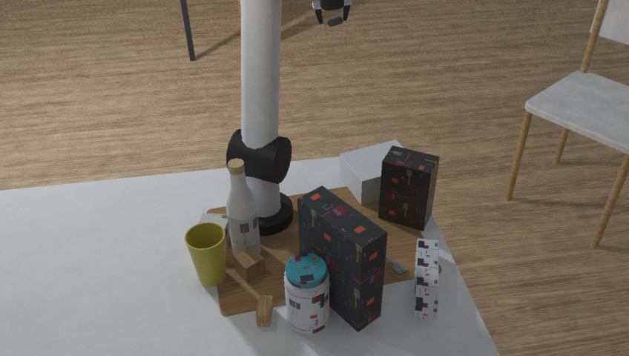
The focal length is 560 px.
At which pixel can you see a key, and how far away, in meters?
(397, 266), 1.153 meters

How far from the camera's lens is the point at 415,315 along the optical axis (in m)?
1.050

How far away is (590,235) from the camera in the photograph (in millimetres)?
2194

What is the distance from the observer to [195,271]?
1.162m

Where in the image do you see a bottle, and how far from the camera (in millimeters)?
(241,211), 1095 millimeters

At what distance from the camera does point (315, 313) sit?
99.4 cm

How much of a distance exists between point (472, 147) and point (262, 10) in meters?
1.879

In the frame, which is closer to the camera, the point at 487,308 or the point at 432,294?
the point at 432,294

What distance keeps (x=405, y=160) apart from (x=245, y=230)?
360mm

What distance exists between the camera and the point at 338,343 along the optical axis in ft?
3.329

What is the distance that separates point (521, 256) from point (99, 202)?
1.515 m

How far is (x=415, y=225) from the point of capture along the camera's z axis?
1240mm

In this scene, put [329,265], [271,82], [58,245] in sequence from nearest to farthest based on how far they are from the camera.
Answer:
[329,265]
[271,82]
[58,245]

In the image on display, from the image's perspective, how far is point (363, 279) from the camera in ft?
3.110

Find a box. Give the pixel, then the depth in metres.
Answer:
(345,254), 0.948 metres

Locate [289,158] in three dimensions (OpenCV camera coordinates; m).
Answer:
(-0.053, -0.042, 1.200)

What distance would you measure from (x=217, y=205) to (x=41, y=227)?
395mm

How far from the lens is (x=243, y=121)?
1123 millimetres

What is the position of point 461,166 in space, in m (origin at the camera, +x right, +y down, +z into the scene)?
(0.670, -0.052, 2.566)

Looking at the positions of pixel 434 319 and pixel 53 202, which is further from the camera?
pixel 53 202
